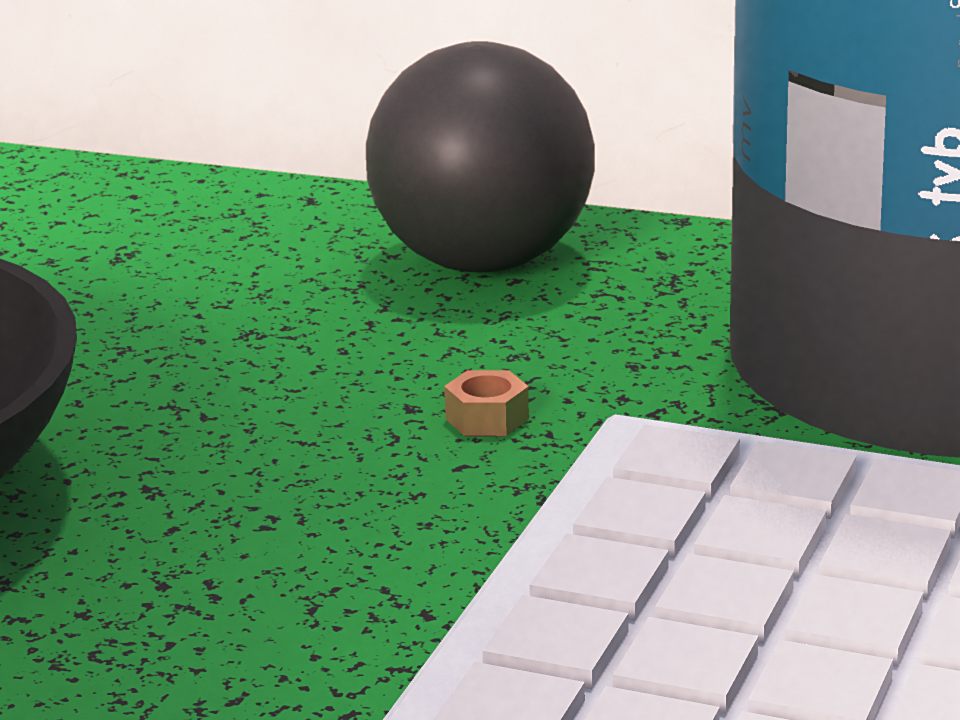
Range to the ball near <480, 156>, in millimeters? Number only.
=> 495
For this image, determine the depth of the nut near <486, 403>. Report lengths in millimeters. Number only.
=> 455
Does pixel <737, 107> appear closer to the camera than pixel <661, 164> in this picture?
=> yes
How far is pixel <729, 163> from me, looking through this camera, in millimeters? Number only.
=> 921
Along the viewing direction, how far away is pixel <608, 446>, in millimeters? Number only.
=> 423
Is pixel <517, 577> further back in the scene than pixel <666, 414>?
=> no
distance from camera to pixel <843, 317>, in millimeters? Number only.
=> 445
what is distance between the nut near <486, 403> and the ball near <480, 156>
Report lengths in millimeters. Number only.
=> 61
